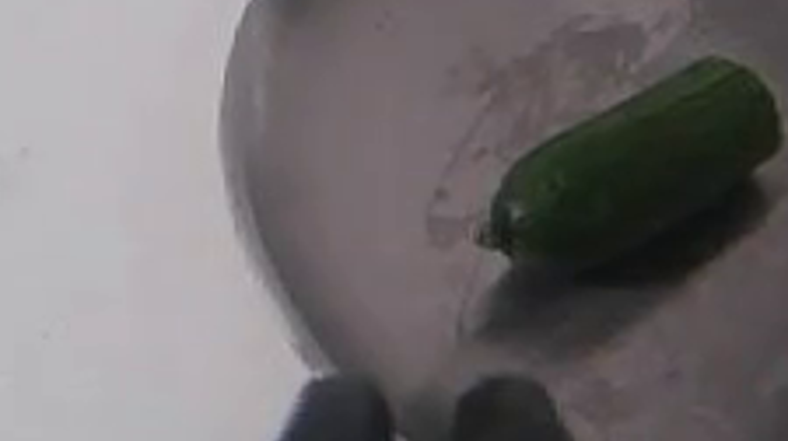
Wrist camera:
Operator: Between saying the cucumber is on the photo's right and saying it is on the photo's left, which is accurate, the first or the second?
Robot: the first
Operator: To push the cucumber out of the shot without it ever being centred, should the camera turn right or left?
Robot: left
